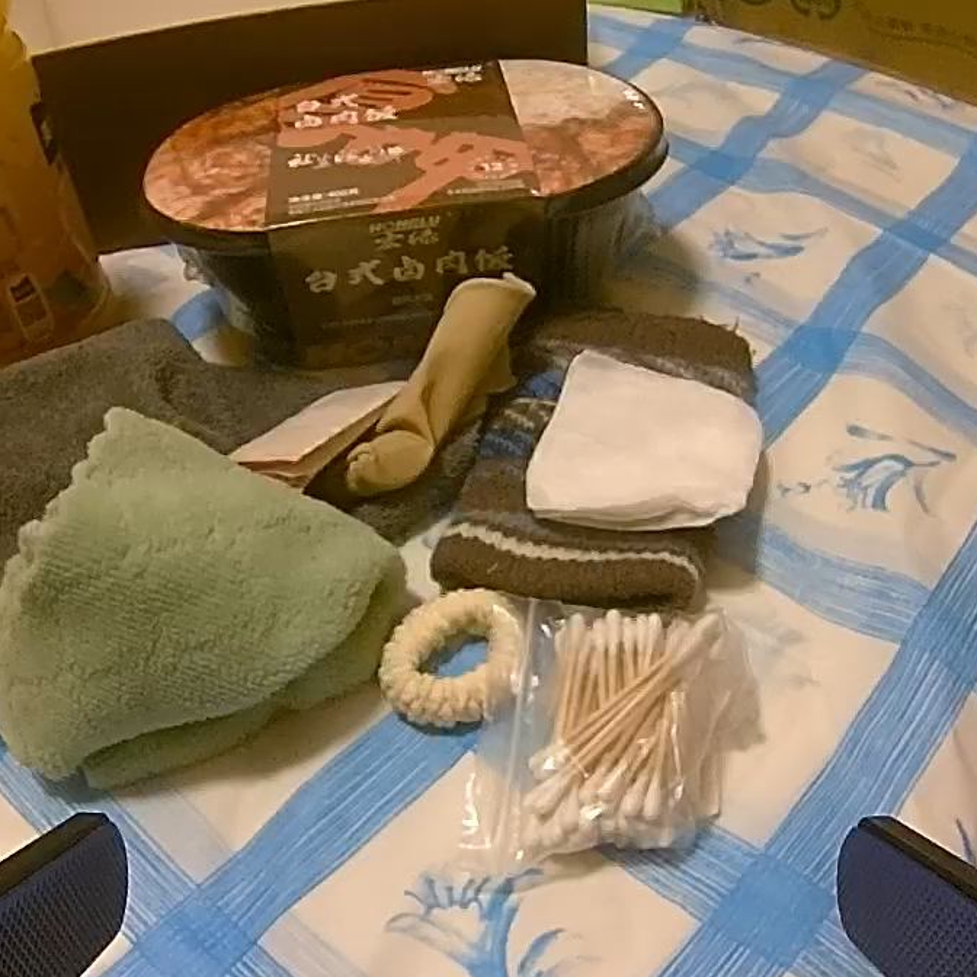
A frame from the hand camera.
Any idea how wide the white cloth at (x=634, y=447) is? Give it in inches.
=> 3.0 inches
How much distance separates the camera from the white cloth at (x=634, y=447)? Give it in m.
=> 0.373 meters
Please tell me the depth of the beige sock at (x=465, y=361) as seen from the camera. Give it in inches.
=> 15.0 inches
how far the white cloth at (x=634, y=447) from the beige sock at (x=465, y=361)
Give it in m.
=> 0.067 meters
